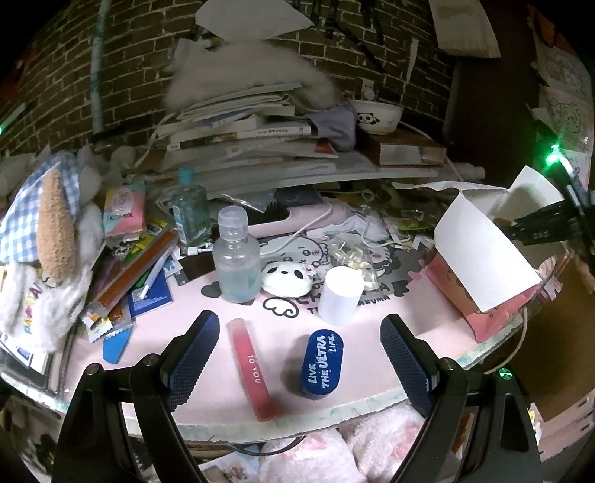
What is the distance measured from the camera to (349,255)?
0.999 ft

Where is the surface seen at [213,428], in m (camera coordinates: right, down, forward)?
(-0.071, 0.148, 0.142)

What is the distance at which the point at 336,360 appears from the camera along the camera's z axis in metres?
0.179

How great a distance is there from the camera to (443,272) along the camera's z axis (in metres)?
0.278

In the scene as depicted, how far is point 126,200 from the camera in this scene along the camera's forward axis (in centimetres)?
25.8

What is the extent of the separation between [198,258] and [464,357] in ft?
1.203

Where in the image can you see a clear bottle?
(238,260)

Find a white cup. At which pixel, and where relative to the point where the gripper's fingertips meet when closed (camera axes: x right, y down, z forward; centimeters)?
[340, 295], offset (4.0, 0.4, 7.5)

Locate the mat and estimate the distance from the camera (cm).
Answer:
(409, 314), 25.0 cm

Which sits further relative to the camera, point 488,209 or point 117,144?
point 117,144

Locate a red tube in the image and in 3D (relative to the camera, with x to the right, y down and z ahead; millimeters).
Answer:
(249, 368), at (-41, 99, 176)

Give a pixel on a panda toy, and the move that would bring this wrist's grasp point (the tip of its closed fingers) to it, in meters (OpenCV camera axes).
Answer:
(286, 279), offset (-0.011, -0.007, 0.114)

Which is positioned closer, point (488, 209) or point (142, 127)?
point (488, 209)

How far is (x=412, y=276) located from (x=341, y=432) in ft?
0.998

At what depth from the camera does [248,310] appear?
242mm

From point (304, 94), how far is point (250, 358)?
0.493 m

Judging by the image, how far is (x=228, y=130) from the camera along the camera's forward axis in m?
0.333

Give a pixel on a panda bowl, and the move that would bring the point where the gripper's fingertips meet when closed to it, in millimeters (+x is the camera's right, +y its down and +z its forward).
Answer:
[378,117], offset (149, -284, 218)

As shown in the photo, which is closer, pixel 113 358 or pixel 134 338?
pixel 113 358

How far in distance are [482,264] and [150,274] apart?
1.246 ft

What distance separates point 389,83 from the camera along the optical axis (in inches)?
21.38

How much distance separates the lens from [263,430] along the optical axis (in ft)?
0.485

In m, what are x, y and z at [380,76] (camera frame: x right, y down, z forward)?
(0.261, -0.557, 0.527)
